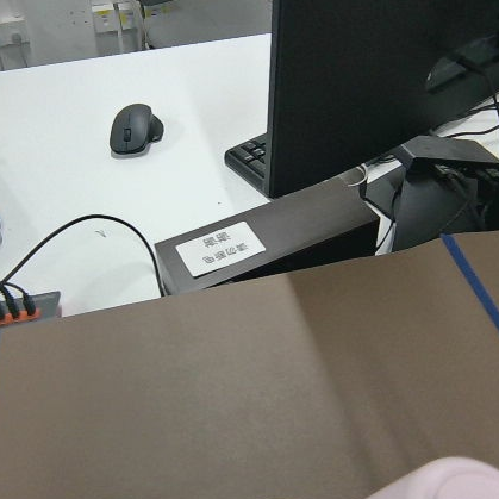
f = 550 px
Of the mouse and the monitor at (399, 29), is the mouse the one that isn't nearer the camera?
yes
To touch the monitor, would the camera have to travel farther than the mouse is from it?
no
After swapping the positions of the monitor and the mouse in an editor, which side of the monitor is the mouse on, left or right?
right
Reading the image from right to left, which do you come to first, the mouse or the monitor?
the monitor
